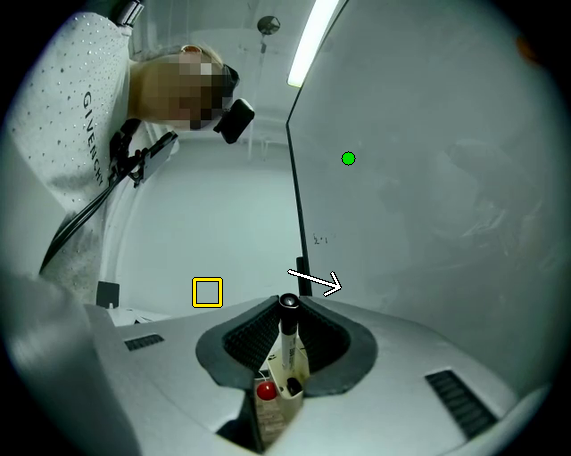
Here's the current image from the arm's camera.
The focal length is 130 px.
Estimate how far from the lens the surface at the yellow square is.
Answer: 129 cm
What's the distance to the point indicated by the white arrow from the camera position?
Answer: 19 cm
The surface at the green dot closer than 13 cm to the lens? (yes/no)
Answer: No
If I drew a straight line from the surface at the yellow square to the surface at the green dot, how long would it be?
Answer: 168 cm
